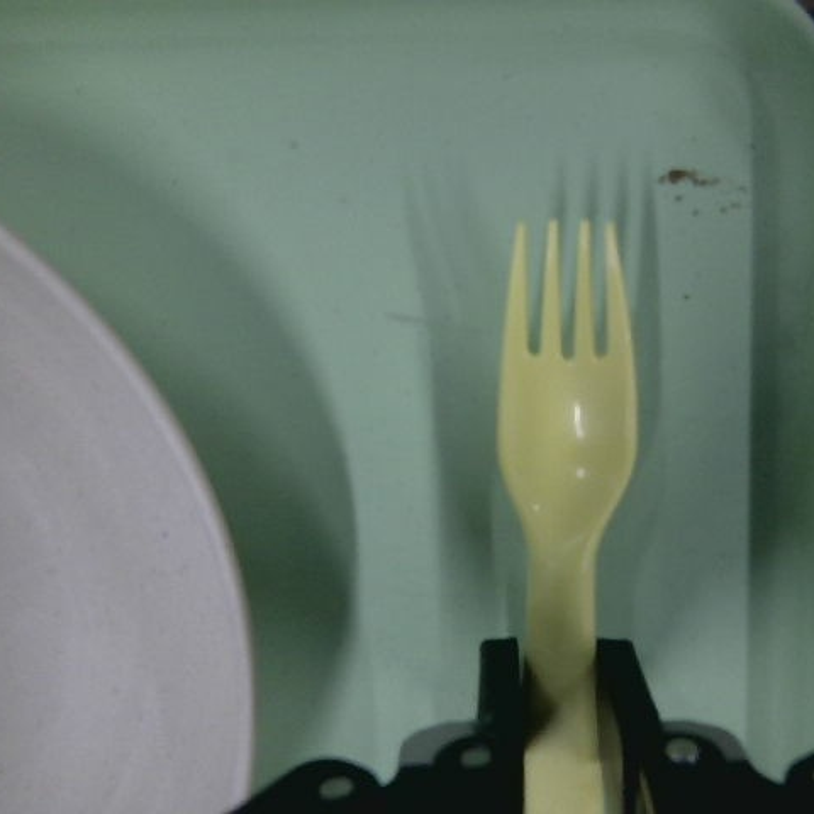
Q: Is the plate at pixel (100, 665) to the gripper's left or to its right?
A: left
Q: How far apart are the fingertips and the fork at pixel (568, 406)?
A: It measures 60 millimeters.
